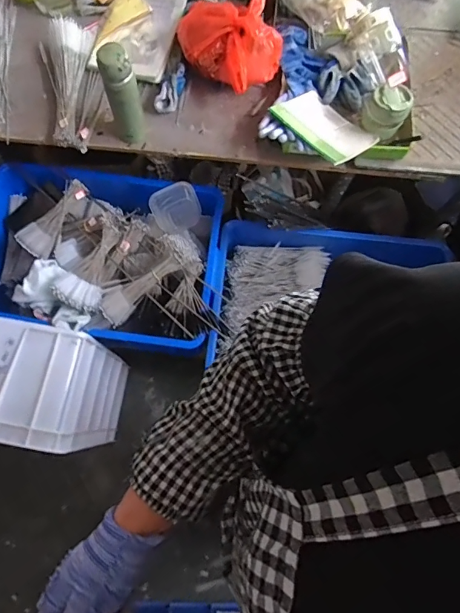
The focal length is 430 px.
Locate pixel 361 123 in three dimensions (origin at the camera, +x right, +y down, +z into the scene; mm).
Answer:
(272, -382, 883)

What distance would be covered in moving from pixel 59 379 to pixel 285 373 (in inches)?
25.37

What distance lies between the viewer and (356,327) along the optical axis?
0.889ft

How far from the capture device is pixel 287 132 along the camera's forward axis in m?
0.847

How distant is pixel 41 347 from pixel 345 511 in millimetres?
807

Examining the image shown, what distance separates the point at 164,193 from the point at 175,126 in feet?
0.538

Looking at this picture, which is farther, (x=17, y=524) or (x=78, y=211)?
(x=17, y=524)

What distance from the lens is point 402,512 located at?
0.204 m

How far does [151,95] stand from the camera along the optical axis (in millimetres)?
918

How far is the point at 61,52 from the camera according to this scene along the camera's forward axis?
0.890 m

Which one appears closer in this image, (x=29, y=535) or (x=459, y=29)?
(x=459, y=29)

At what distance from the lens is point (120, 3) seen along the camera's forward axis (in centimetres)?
92.7

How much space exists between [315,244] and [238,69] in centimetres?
48.3

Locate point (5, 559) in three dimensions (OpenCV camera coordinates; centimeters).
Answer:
(-64.7, 72.0, 127.4)

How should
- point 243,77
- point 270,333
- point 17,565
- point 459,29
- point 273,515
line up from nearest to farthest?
point 273,515 < point 270,333 < point 243,77 < point 459,29 < point 17,565

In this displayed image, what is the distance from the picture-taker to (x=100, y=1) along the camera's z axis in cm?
94.6

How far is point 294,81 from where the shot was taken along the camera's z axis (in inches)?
35.89

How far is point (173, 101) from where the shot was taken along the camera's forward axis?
911 millimetres

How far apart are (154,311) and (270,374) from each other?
1.968 feet

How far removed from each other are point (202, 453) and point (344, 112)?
81.4cm

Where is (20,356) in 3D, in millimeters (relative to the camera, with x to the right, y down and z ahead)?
(-435, 100, 885)

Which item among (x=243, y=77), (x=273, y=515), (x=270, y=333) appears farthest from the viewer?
(x=243, y=77)

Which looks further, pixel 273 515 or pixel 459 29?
pixel 459 29
